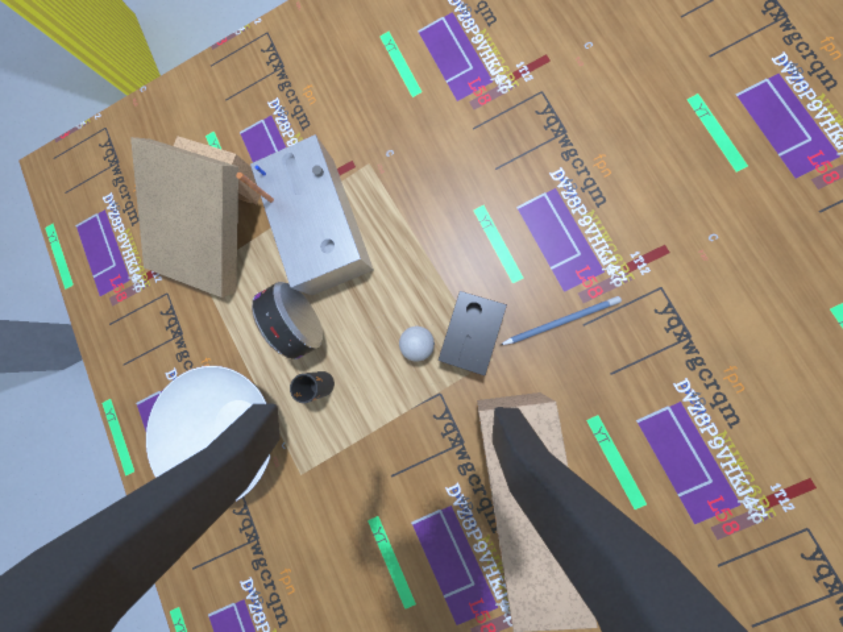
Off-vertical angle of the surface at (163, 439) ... 37°
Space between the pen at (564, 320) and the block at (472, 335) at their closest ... 7 millimeters
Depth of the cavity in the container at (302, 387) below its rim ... 47 millimeters
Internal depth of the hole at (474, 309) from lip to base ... 20 millimeters
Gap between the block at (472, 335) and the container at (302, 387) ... 131 millimeters
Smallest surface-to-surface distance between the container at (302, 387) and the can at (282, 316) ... 18 millimeters
